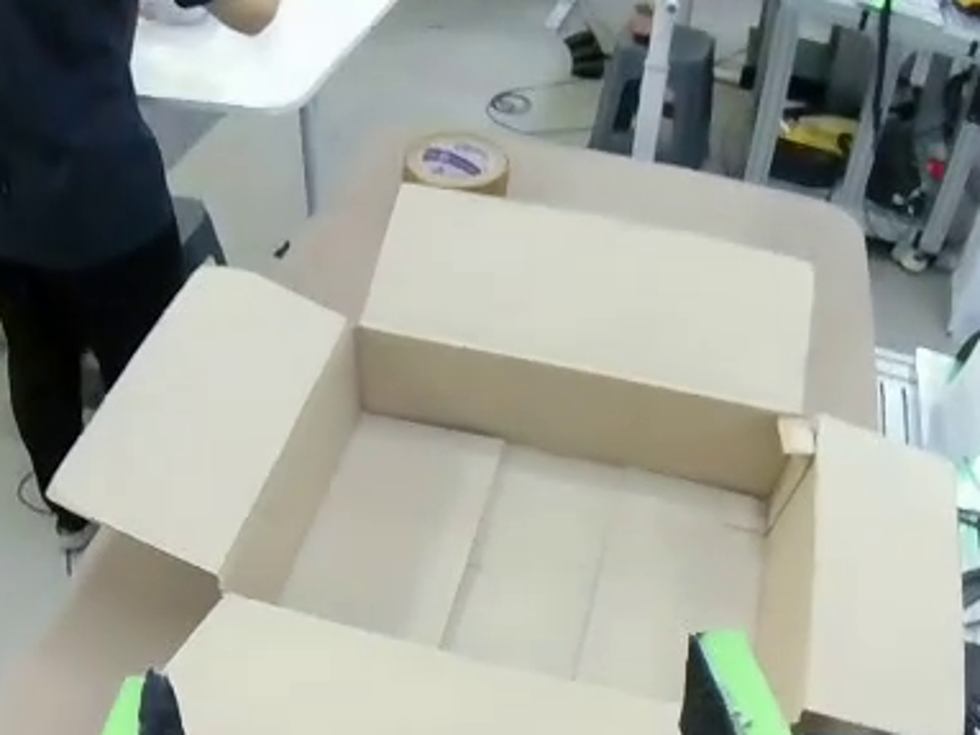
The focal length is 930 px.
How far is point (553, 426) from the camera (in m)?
0.720
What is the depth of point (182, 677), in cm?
46.1
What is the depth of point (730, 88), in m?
2.927
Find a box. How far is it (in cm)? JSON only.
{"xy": [469, 503], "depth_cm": 70.9}
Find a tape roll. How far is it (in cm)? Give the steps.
Position in the image: (449, 162)
Edges: (409, 154), (507, 169)
Size in pixels = sqrt((507 - 409)**2 + (169 - 154)**2) = 99 px
Physical size ~ 10.6 cm
Distance = focal length * physical size / size in pixels = 930 * 10.6 / 99 = 99.6 cm
